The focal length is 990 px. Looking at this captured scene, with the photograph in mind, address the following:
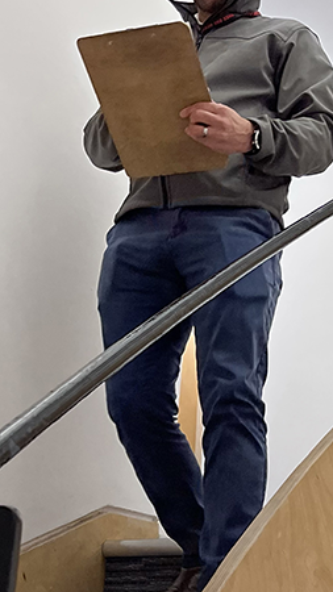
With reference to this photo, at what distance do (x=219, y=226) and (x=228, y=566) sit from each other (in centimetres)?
89

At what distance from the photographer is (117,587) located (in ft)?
7.39

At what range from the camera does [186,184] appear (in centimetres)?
196

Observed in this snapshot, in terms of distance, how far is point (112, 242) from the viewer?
2.09 m

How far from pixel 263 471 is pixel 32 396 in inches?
29.3

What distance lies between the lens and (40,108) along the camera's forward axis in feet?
7.91

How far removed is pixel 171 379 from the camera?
80.1 inches

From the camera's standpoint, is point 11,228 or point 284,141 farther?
point 11,228

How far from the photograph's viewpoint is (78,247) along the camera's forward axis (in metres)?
2.48

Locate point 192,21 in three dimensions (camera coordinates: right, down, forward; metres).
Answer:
(0.06, -0.61, 2.23)

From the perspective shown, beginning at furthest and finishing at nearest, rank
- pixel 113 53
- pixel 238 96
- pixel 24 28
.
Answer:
pixel 24 28 > pixel 238 96 > pixel 113 53

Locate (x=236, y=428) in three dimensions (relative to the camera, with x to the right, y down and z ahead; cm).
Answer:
(12, 23, 168)

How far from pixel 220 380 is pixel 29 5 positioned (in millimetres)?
1178

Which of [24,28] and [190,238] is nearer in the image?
[190,238]

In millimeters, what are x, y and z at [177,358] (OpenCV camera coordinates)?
(22, 131, 2056)

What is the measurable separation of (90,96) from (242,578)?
170 cm

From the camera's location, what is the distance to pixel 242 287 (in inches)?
70.8

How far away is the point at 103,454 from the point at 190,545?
575 mm

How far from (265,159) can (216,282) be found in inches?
27.7

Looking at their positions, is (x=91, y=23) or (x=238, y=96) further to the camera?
(x=91, y=23)

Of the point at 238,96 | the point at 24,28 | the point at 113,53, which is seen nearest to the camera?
the point at 113,53

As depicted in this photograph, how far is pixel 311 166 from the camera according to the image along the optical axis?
6.23ft

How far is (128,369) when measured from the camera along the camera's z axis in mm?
1985
